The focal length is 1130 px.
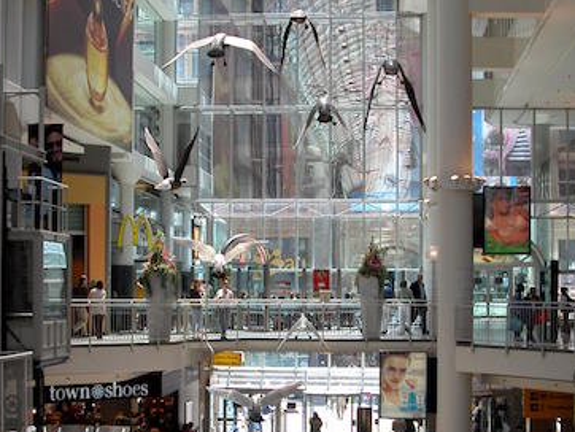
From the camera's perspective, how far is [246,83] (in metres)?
45.9

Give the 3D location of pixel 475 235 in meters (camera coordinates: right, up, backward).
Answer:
(5.18, -0.55, -31.22)

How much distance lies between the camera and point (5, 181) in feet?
57.5

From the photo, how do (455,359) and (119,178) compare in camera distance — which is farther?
(119,178)

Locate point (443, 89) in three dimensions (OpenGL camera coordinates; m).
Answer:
(3.58, 2.88, -26.17)

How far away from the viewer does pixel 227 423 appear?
136 feet

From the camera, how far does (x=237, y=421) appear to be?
40.9 m

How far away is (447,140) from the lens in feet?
85.3

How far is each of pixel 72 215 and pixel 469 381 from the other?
1322 cm

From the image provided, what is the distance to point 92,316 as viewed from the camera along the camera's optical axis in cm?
2383

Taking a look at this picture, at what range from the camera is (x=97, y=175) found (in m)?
32.6

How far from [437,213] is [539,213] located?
1495 cm

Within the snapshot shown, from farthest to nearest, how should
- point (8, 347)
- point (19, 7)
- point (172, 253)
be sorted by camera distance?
1. point (172, 253)
2. point (19, 7)
3. point (8, 347)

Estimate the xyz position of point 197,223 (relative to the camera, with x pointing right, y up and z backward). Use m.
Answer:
(-3.65, -0.30, -46.14)

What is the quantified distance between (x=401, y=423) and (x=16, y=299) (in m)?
19.8

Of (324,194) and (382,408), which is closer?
(382,408)

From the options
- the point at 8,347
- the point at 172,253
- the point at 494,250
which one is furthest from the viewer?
the point at 172,253

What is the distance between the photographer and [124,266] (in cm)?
3463

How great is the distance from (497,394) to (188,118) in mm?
16650

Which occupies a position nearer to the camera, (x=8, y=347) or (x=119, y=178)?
(x=8, y=347)

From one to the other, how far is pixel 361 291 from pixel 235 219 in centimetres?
1831

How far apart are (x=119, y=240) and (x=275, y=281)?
1299 centimetres

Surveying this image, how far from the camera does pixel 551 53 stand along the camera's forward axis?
28.9 m
